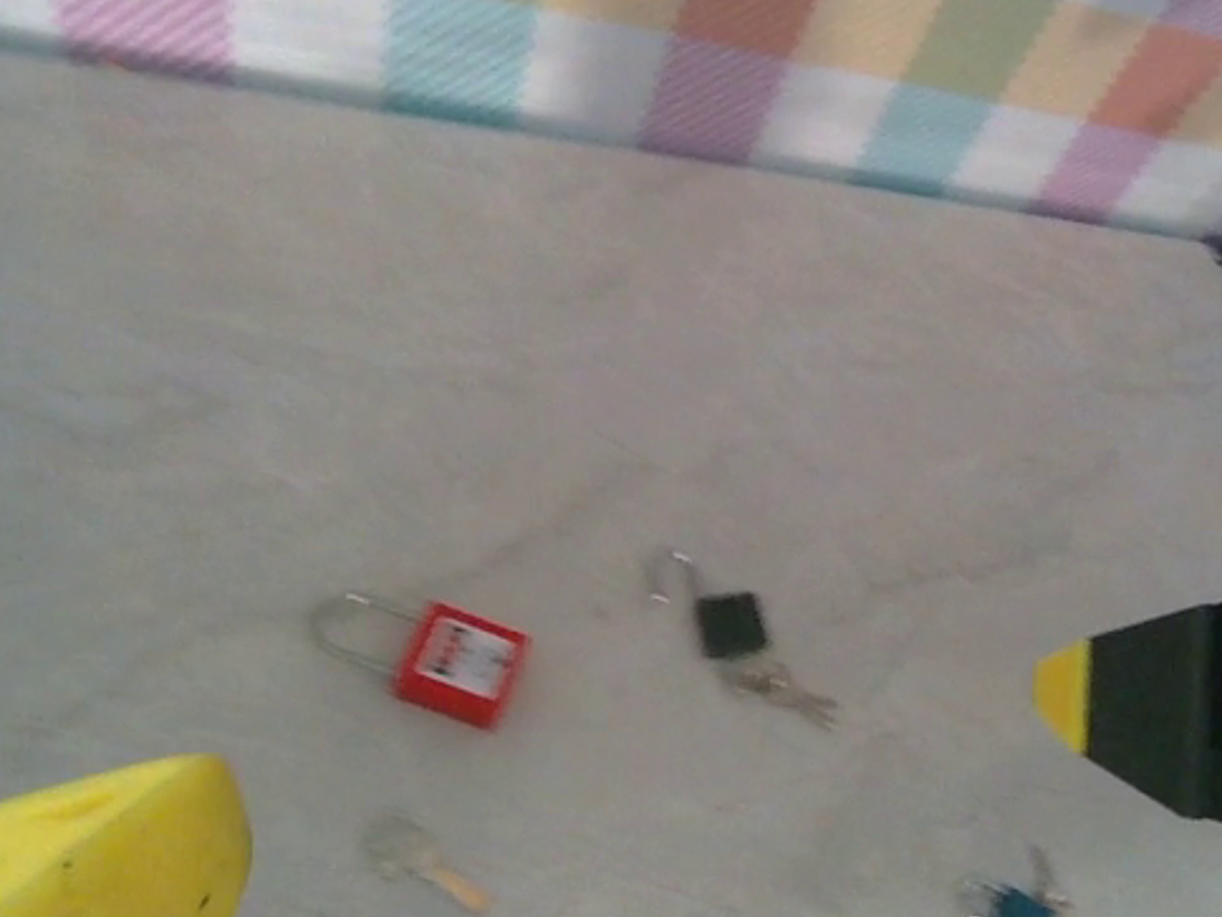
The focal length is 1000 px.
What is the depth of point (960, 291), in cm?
72.4
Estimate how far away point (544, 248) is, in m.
0.601
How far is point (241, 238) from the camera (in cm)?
52.6
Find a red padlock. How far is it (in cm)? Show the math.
Location: (460, 663)
Endpoints: (317, 613), (514, 685)
Span in pixels = √((514 − 317)² + (685 − 613)²) = 210 px
Real span ≈ 9.1 cm
Distance from the camera = focal length × real span ÷ span in pixels = 1000 × 9.1 ÷ 210 = 43.3 cm
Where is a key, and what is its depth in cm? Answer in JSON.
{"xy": [422, 862], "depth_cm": 37.6}
